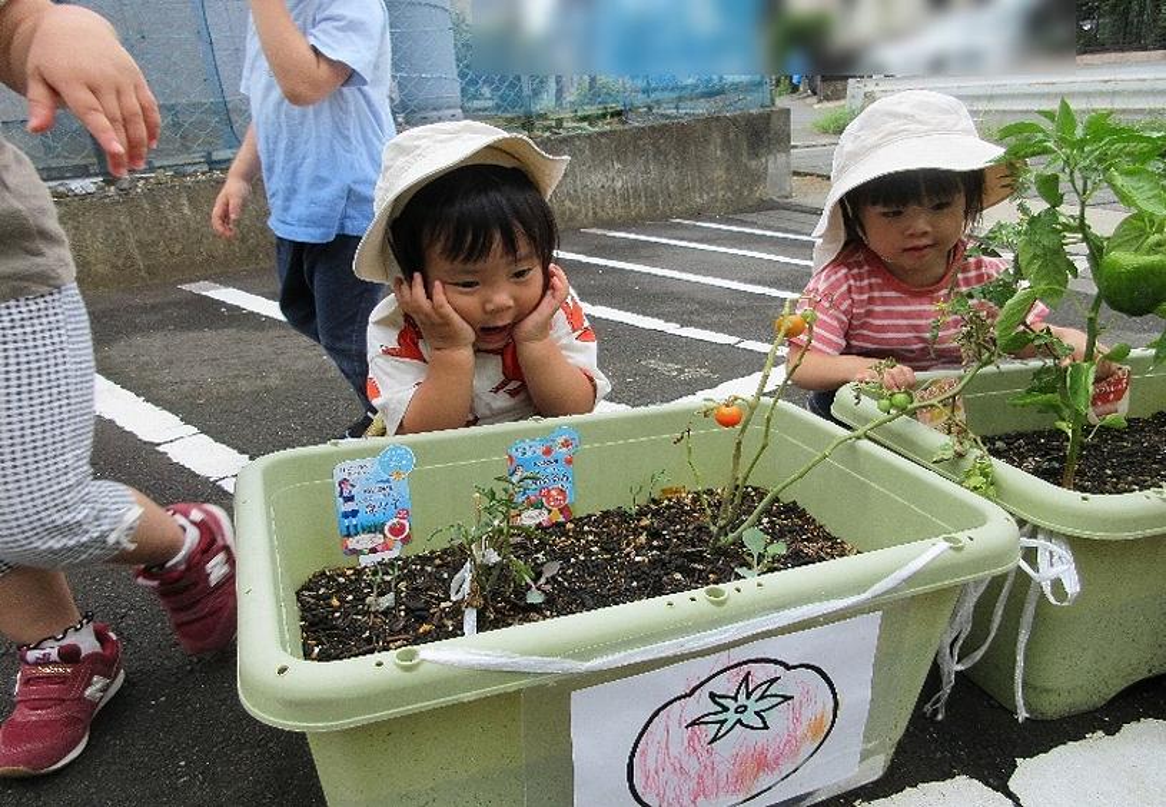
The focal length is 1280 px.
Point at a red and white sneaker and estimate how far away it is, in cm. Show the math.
Location: (199, 581)
Edge pixels: (196, 654), (202, 504)
Size in the image = sqrt((202 - 196)**2 + (654 - 504)**2) = 150 px
Physical size ~ 14.7 cm
Distance from the camera = focal length * physical size / size in the image = 1280 * 14.7 / 150 = 125.4 cm
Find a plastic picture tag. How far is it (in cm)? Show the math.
Location: (374, 504)
Edge pixels: (366, 564), (382, 451)
Size in the image = sqrt((382 - 366)**2 + (564 - 451)**2) = 114 px
Physical size ~ 10.3 cm
Distance from the camera = focal length * physical size / size in the image = 1280 * 10.3 / 114 = 115.6 cm
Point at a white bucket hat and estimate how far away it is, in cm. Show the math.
Location: (432, 163)
Edge pixels: (352, 263), (521, 135)
Size in the image = sqrt((521 - 352)**2 + (263 - 135)**2) = 212 px
Physical size ~ 20.7 cm
Distance from the camera = focal length * physical size / size in the image = 1280 * 20.7 / 212 = 125.0 cm
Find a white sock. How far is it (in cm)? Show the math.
Location: (67, 637)
Edge pixels: (27, 654), (93, 633)
Size in the image = sqrt((93 - 27)**2 + (654 - 633)**2) = 69 px
Physical size ~ 6.4 cm
Distance from the camera = focal length * physical size / size in the image = 1280 * 6.4 / 69 = 118.7 cm
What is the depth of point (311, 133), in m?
1.471
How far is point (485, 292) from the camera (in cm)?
124.5
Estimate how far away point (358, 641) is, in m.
1.054
